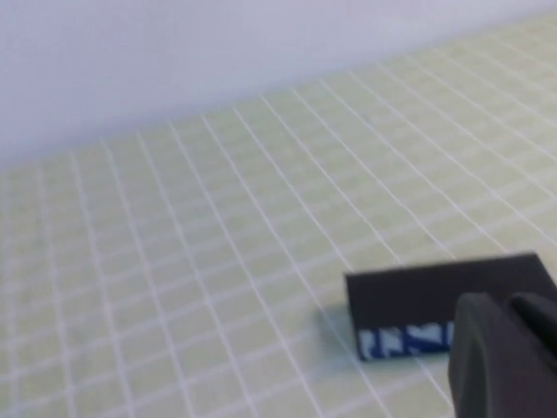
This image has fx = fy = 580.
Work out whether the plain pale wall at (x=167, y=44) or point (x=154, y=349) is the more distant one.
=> plain pale wall at (x=167, y=44)
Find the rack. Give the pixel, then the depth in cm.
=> Rack not found.
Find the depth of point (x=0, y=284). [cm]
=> 65.5
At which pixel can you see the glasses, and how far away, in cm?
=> No glasses in view.
